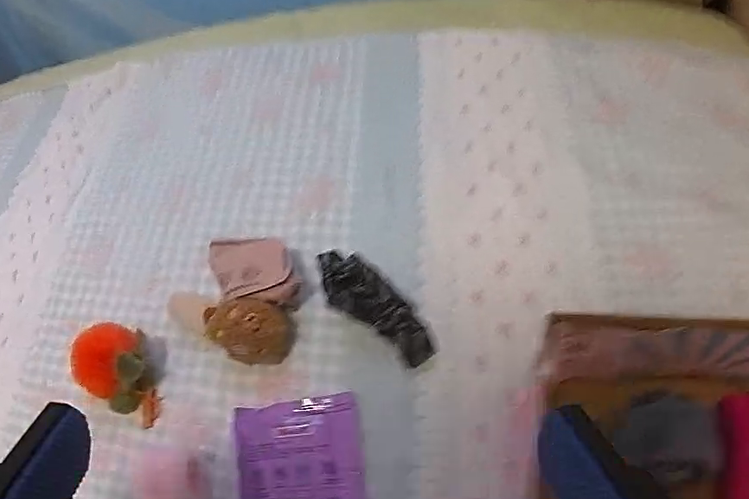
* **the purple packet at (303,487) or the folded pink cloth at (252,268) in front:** purple packet
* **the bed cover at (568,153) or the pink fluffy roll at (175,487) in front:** pink fluffy roll
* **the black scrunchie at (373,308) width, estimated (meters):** 0.04
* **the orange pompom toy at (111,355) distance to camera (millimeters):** 447
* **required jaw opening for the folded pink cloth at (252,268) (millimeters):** 79
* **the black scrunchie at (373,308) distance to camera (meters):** 0.45
